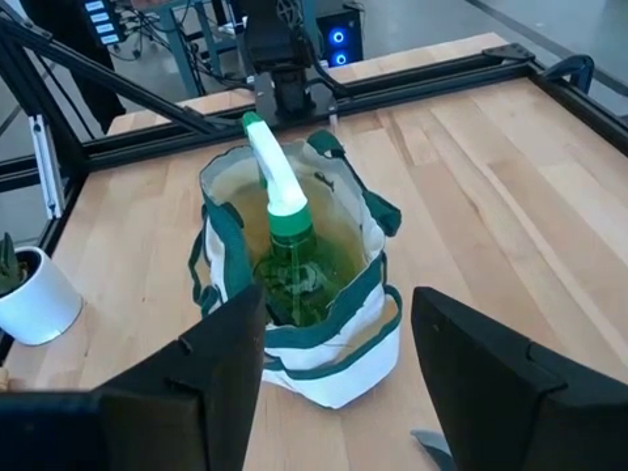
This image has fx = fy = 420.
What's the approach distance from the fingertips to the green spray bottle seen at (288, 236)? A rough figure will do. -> 7 inches
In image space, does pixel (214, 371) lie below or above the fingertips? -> below
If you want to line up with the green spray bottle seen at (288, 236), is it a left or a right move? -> left
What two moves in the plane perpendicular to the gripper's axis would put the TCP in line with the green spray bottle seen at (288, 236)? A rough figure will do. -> left: 1 inch / down: 2 inches
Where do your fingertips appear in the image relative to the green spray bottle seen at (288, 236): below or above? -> below
